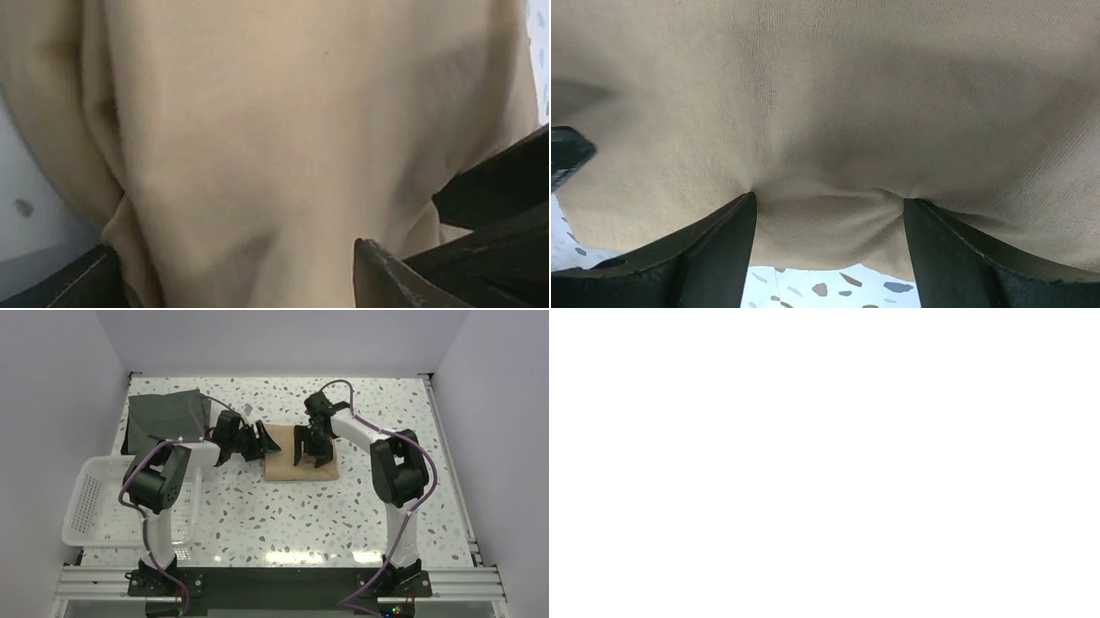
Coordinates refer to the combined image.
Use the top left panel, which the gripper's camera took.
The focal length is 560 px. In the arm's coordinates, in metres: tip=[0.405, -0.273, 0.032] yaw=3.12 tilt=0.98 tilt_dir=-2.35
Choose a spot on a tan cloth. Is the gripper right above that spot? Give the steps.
Tan cloth: pixel (276, 24)
Spot straight below the gripper: (238, 249)
Gap right in the picture ≈ 0.015 m
Gap up in the picture ≈ 0.058 m
Picture right, in the arm's axes = (cos(yaw), sin(yaw)) = (cos(3.12), sin(3.12)) = (-1.000, 0.022)
Picture up, in the arm's axes = (-sin(yaw), cos(yaw)) = (-0.022, -1.000)
Move = gap right × picture right + gap up × picture up = 0.015 × (-1.000, 0.022) + 0.058 × (-0.022, -1.000) = (-0.016, -0.058) m
New position = tip + move = (0.405, -0.273) + (-0.016, -0.058) = (0.389, -0.331) m
Length of the move = √((-0.016)² + (-0.058)²) = 0.060 m
Lined up (within 0.02 m)? 0.060 ≥ 0.02, so no
